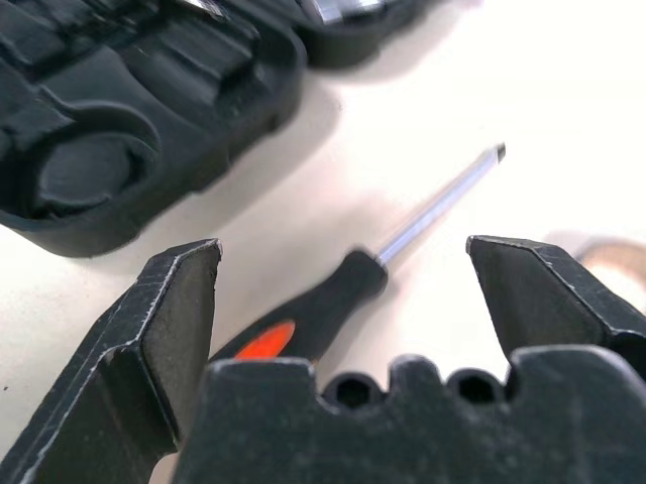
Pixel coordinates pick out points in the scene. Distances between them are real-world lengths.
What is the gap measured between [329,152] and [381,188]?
29mm

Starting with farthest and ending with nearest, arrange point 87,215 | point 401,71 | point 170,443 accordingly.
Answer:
point 401,71
point 87,215
point 170,443

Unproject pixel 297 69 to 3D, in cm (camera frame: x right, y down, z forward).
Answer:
(-0.9, -7.2, 16.9)

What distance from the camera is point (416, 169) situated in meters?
0.178

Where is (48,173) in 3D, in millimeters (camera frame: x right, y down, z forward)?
(-101, -24, 148)

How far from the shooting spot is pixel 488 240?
0.093 m

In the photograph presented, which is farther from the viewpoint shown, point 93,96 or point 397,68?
point 397,68

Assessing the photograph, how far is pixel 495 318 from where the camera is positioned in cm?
9.4

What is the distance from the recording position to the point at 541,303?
0.242 feet

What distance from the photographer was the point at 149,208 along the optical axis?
0.454ft

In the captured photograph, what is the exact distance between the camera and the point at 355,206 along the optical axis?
16.7 cm

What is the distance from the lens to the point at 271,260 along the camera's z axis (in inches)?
6.03

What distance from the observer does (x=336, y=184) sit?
17.2 cm

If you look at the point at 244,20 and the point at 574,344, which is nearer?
the point at 574,344

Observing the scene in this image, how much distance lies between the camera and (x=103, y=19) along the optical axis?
7.57 inches

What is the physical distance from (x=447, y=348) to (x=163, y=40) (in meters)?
0.186

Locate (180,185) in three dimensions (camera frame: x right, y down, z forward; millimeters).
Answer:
(-50, -19, 143)

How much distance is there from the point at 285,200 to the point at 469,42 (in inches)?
5.63

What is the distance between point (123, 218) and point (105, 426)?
91 mm

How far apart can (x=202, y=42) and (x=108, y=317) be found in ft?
0.543

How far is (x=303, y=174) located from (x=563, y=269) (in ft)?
0.392

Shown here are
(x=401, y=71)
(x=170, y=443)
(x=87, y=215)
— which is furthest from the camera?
(x=401, y=71)

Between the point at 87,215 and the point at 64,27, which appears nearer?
the point at 87,215
